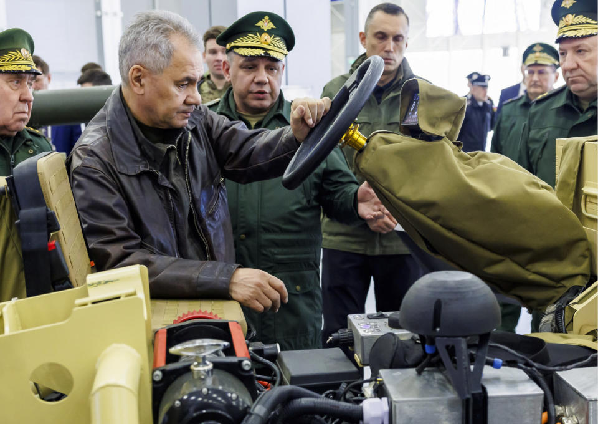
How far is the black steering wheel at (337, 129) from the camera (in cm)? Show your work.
Endpoints: (381, 57), (288, 189)
Physical span ≈ 31.8 cm
Span in the image = sqrt((381 - 288)^2 + (189 - 57)^2) = 161 px
Focal length ≈ 610 px
Distance from the camera = focal length * physical span / span in the image = 610 * 31.8 / 161 = 120.5 cm
